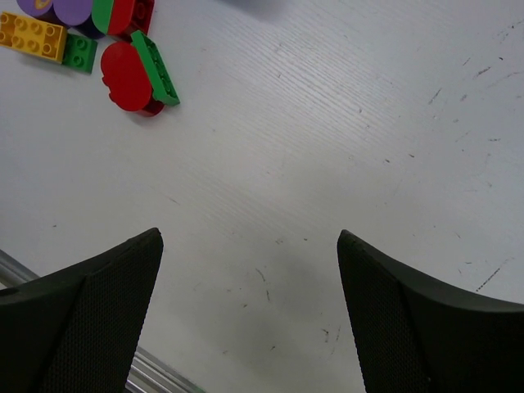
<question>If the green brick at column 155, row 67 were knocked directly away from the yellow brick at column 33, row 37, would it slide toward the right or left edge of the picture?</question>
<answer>Right</answer>
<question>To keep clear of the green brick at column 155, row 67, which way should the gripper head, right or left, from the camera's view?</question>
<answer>Right</answer>
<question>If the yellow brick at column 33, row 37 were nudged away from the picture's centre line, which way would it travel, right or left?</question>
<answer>Left</answer>
